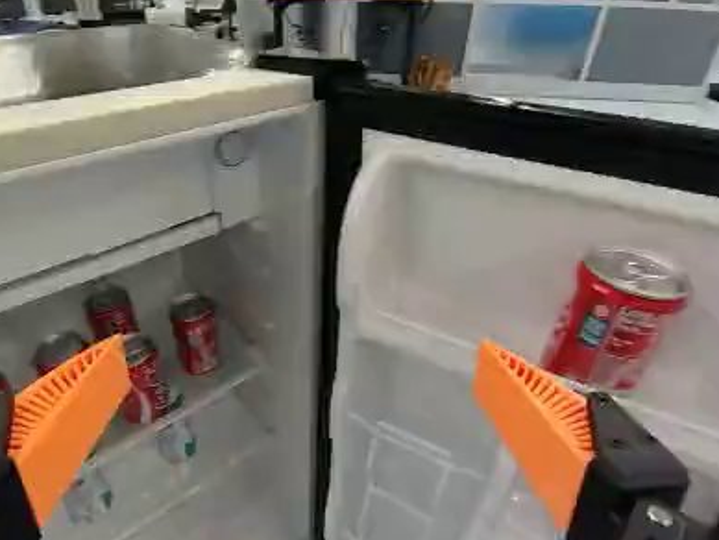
camera to the red can near (607, 328) distance pls
Round it.
Answer:
30 cm
Could you tell me how far apart the red can near (607, 328) and the fridge near (280, 252) really are? Round it.
Answer:
31 cm
Range to the spot at (272, 278)? Round it.
Answer:
51 cm
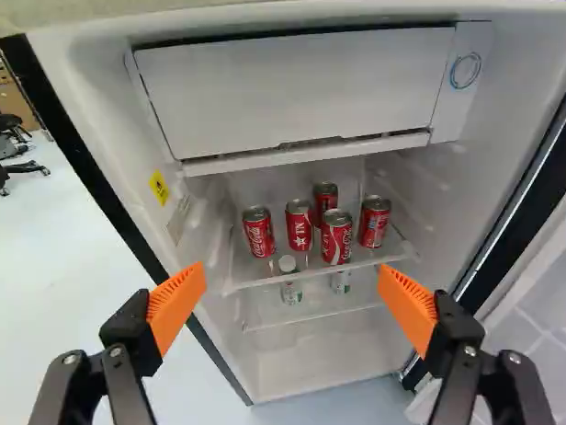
camera to the spot at (236, 51) distance pls
Round it.
Answer:
22 cm
Could you tell me how far apart the spot at (518, 205) and the spot at (393, 51) really are? Round it.
Answer:
23 cm
Range to the whitish can near (291, 289)? Round it.
Answer:
54 cm
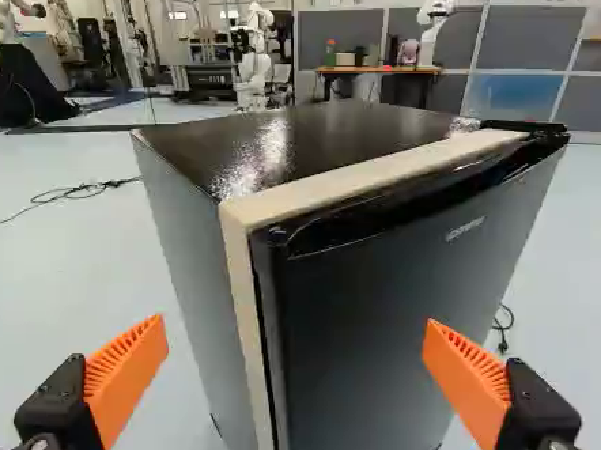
camera to the fridge near (396, 321) distance pls
Round it.
Answer:
35 cm
Could you tell me how far apart the spot at (143, 231) and the fridge near (396, 321) really are? Round it.
Answer:
190 cm
Range to the spot at (365, 44)? Round it.
Answer:
320 cm
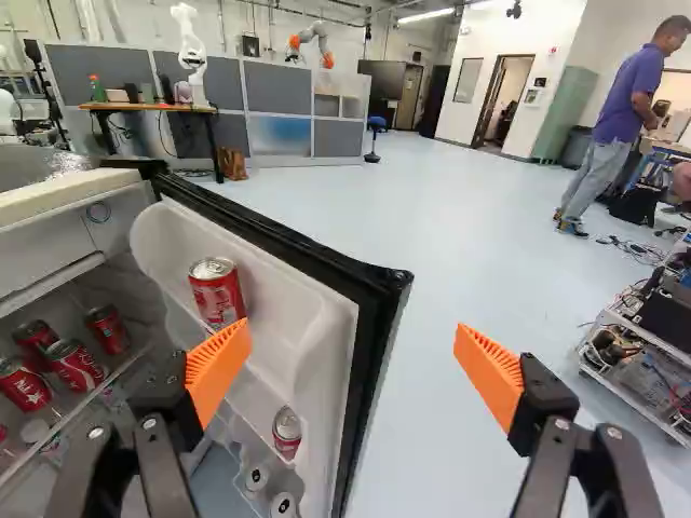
camera to the spot at (445, 199) distance pls
Round it.
Answer:
319 cm
Could you tell me how far apart the spot at (545, 44) and the spot at (586, 397) really are? Round it.
Answer:
747 cm
Range to the spot at (564, 290)? Round it.
Answer:
173 cm
